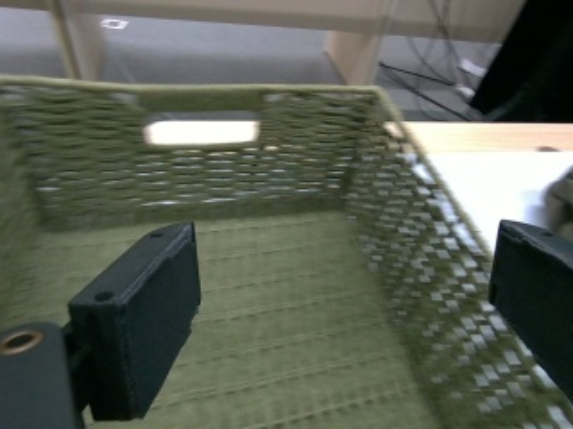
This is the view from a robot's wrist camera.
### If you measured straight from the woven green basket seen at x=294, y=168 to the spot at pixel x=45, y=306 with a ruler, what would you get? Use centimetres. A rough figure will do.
Roughly 21 centimetres.

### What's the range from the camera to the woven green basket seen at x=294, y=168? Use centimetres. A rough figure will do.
It's 34 centimetres away.

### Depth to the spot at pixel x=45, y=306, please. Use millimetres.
I'd estimate 266 millimetres.

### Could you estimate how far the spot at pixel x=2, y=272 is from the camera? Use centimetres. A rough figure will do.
25 centimetres from the camera.

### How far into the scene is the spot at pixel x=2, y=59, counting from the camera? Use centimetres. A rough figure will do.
I'd estimate 160 centimetres.

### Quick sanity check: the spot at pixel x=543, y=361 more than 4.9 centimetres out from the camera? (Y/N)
Y.

